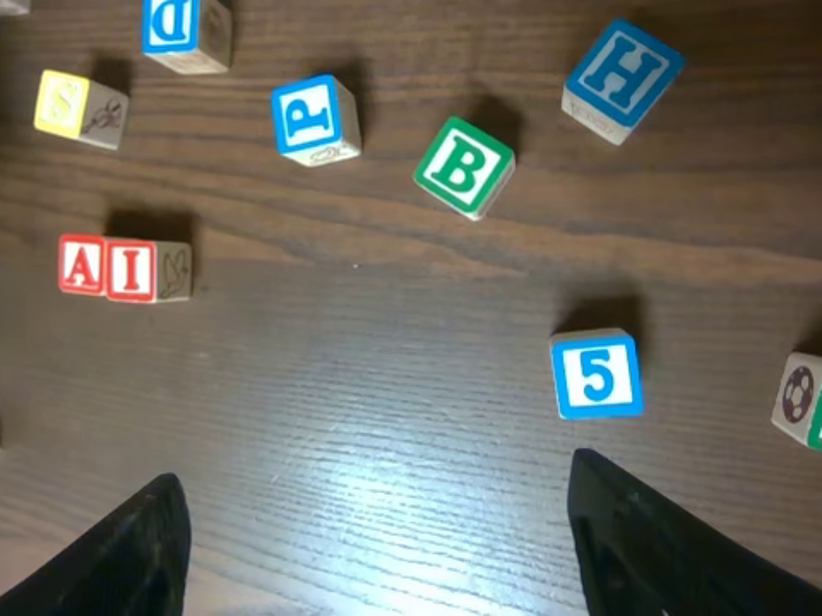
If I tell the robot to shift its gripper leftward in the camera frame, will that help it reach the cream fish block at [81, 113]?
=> yes
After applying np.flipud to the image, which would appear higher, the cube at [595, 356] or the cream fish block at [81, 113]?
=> the cube
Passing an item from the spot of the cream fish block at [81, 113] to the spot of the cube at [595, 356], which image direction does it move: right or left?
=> right
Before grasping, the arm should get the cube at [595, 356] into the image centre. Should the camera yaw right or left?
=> right
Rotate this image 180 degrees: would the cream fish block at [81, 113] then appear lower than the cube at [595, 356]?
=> yes
